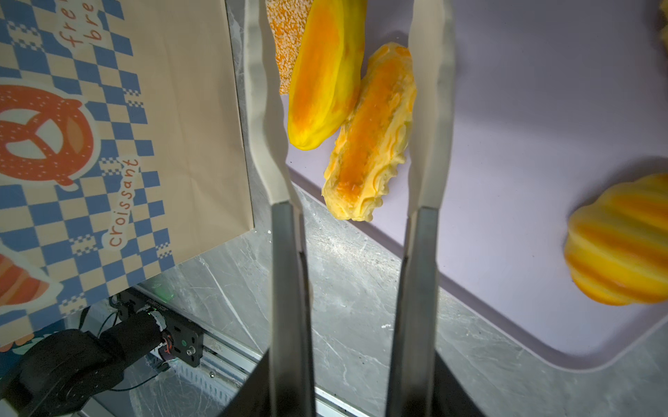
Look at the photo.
Which is nearer in depth, the spot at <120, 352> or the spot at <488, 148>?
=> spot at <488, 148>
I'd like the distance from the camera to the ridged loaf seen at <372, 133>. (Unit: inches) Digits only.
=> 7
At what distance from the camera does the spot at <479, 113> appear, in inches? Digits only.
=> 7
The spot at <290, 93> is how far from the camera, in inches? Digits only.
=> 8
